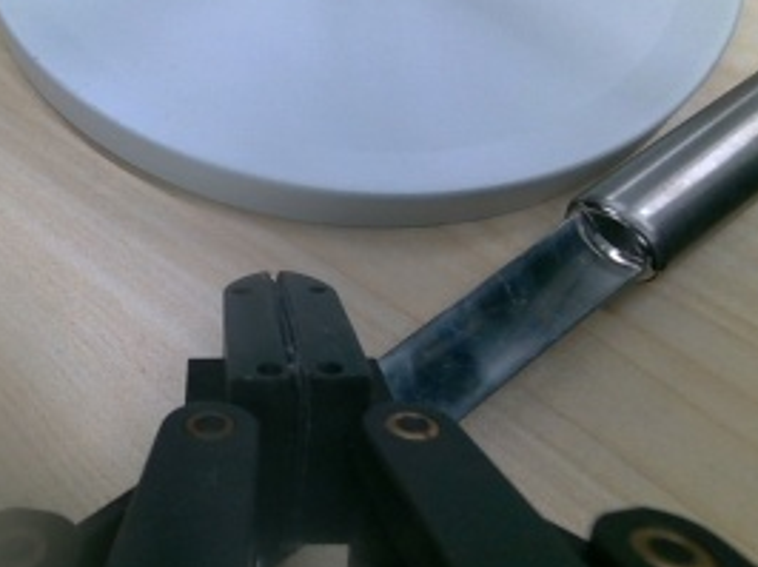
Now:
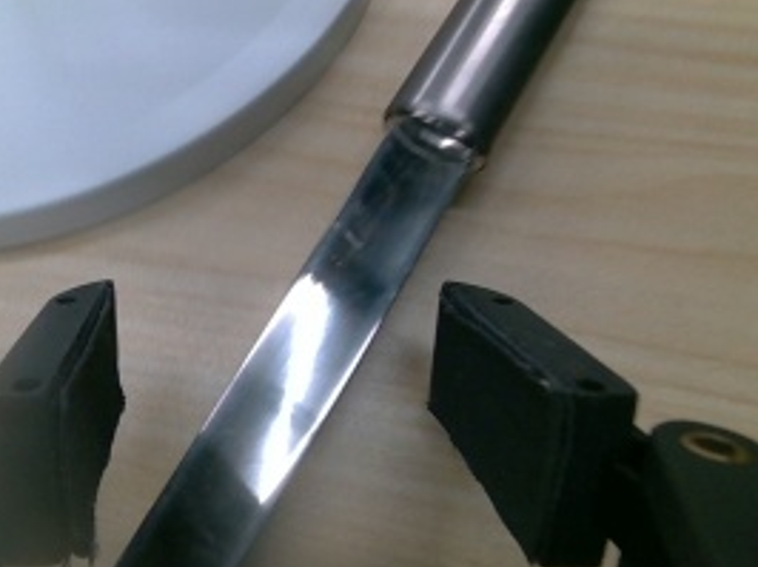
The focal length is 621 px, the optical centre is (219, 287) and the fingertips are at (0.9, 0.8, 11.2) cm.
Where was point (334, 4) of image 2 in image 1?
[616, 136]
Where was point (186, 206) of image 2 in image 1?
[402, 246]
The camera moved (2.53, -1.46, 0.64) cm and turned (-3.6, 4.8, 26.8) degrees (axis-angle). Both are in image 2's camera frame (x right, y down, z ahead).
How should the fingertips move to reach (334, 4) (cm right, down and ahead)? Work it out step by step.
In image 1: (616, 136)
Lens distortion: small
With the camera's turn undone = (616, 136) rotated by (3.6, -4.8, -26.8) degrees = (442, -47)
Disparity in x = 442 − 334 = 108 px
Pixels from centre = 442 − 219 = 223 px
Depth = (focal length × move right − pixels from centre × move ahead) / disparity = (621 × 2.53 − 223 × 0.64) / 108 = (1571.13 − 142.72) / 108 = 1428.41 / 108 = 13.2 cm
Right of the camera = (x − centre x) × depth / focal length = (334 − 219) × 13.2 / 621 = 2.4 cm
Down from the camera = (y − centre y) × depth / focal length = (4 − 287) × 13.2 / 621 = -6.0 cm
Offset = (right, down, depth) − fingertips = (2.4, -6.0, 13.2) − (0.9, 0.8, 11.2) = (1.5, -6.8, 2.0) cm
If I closed now, would that point be between the fingertips? no
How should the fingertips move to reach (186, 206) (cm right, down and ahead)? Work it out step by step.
In image 1: (402, 246)
Lens distortion: small
With the camera's turn undone = (402, 246) rotated by (3.6, -4.8, -26.8) degrees = (304, 143)
Disparity in x = 304 − 186 = 118 px
Pixels from centre = 304 − 219 = 85 px
Depth = (focal length × move right − pixels from centre × move ahead) / disparity = (621 × 2.53 − 85 × 0.64) / 118 = (1571.13 − 54.4) / 118 = 1516.73 / 118 = 12.9 cm
Right of the camera = (x − centre x) × depth / focal length = (186 − 219) × 12.9 / 621 = -0.7 cm
Down from the camera = (y − centre y) × depth / focal length = (206 − 287) × 12.9 / 621 = -1.7 cm
Offset = (right, down, depth) − fingertips = (-0.7, -1.7, 12.9) − (0.9, 0.8, 11.2) = (-1.6, -2.5, 1.7) cm
If I closed now, would that point be between the fingertips? no
